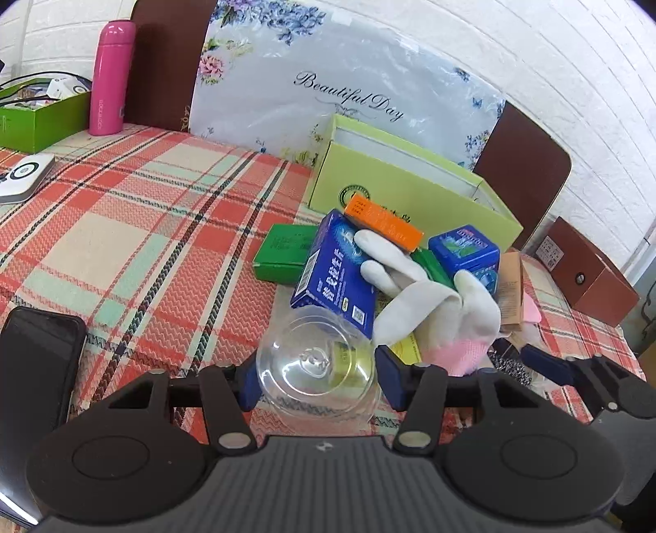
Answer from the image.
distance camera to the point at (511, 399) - 0.08 m
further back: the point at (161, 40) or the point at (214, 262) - The point at (161, 40)
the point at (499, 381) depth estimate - 0.08 m
